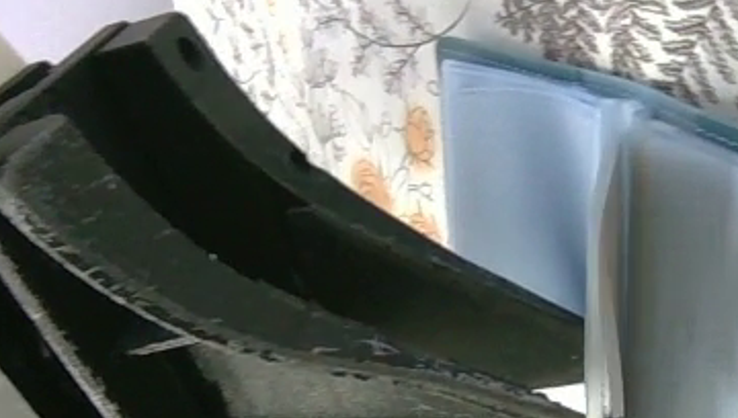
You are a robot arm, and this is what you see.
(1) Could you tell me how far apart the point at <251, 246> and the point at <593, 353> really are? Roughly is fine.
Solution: 8 centimetres
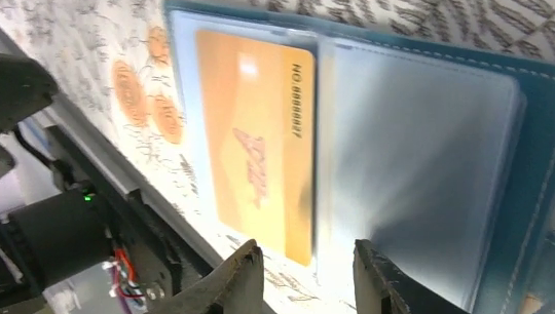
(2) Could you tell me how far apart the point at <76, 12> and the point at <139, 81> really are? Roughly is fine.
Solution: 7 centimetres
